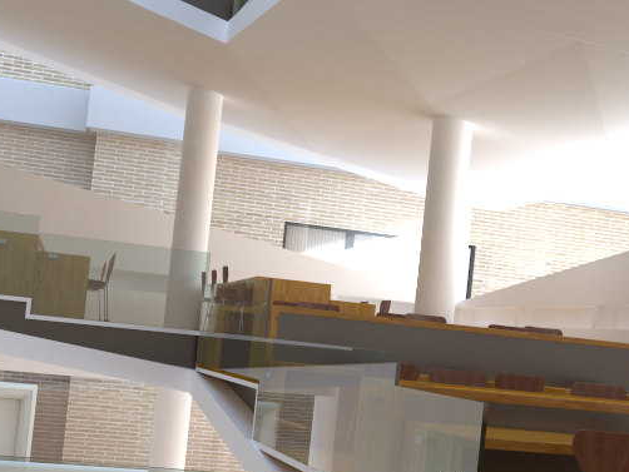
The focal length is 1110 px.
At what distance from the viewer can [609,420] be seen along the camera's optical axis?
5875 millimetres

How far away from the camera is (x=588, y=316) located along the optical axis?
12.4 metres

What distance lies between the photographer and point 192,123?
536 inches

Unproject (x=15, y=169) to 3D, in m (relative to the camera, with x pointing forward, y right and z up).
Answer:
(14.93, -3.90, 0.85)

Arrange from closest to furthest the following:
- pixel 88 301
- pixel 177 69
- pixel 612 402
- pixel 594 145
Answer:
pixel 612 402 < pixel 88 301 < pixel 594 145 < pixel 177 69

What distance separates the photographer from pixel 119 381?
15230mm

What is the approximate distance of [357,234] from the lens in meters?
16.1

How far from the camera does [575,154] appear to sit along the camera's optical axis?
12.1 meters

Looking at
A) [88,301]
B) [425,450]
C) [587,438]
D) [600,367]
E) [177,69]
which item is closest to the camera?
[587,438]

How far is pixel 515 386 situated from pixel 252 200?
828 centimetres

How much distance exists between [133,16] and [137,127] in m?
4.24

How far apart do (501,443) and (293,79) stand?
7.46m

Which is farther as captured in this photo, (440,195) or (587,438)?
(440,195)

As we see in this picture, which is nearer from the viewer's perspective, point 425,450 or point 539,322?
point 425,450

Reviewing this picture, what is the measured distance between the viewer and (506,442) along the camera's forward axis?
4.93 metres

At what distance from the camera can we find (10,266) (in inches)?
413

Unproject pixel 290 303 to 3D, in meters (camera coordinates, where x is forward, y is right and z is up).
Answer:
(10.02, -0.22, -0.61)

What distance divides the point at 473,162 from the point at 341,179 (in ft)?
9.36

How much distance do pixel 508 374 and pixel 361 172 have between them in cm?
840

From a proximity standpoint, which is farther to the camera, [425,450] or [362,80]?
[362,80]

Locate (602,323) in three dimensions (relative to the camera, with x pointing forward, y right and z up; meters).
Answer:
(11.72, 3.08, -0.94)

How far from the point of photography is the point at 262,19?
973 centimetres

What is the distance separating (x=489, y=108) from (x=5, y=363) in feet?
24.4
